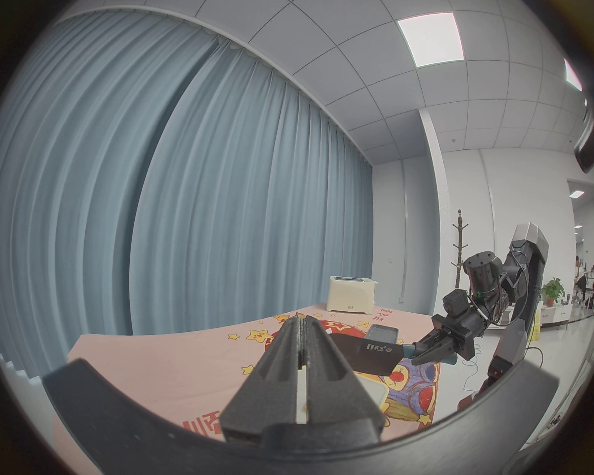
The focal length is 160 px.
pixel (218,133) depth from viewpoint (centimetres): 90
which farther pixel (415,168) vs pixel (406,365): pixel (415,168)
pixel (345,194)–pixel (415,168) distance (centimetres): 174
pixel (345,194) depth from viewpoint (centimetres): 210
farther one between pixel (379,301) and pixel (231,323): pixel (379,301)
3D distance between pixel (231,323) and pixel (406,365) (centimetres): 101
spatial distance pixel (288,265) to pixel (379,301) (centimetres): 235
